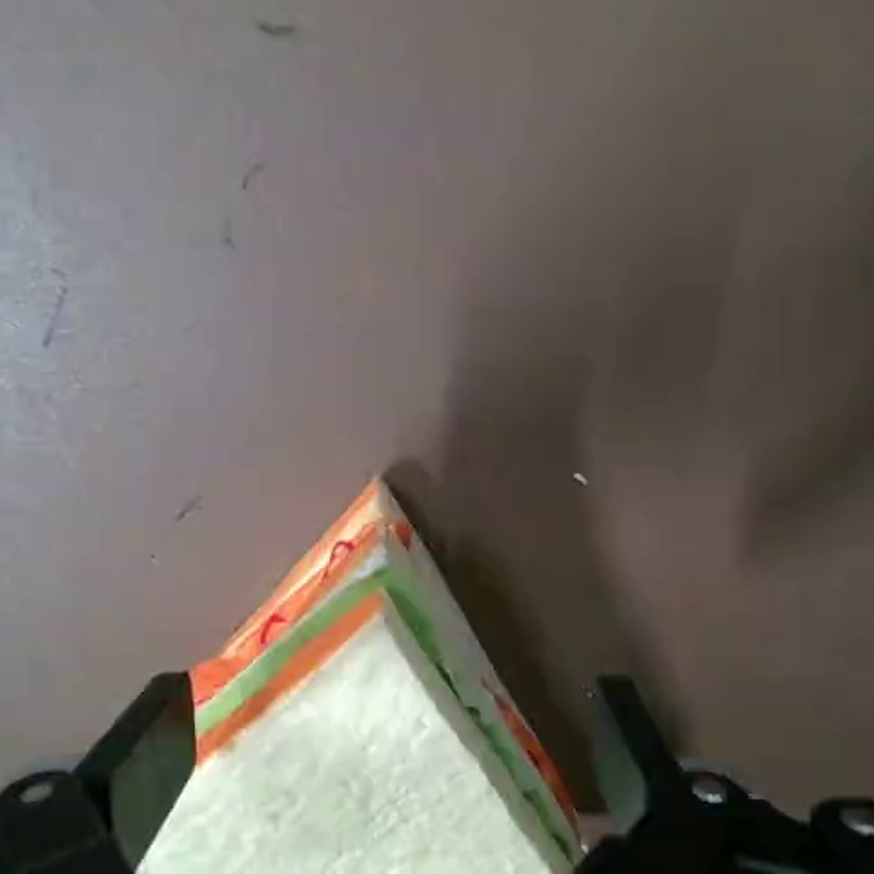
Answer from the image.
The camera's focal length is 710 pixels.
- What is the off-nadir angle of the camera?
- 27 deg
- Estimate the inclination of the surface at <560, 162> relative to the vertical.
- 90 deg
